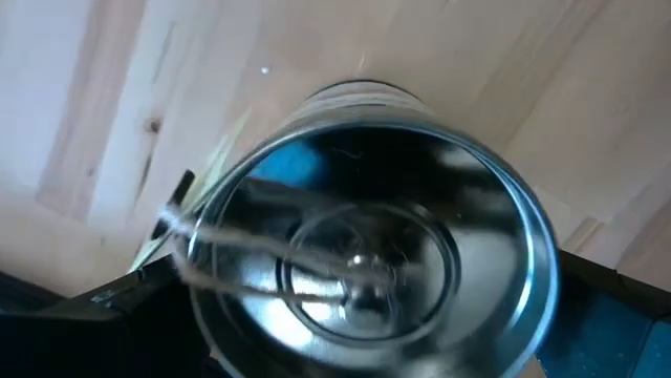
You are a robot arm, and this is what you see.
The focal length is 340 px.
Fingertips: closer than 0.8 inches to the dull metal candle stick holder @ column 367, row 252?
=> No.
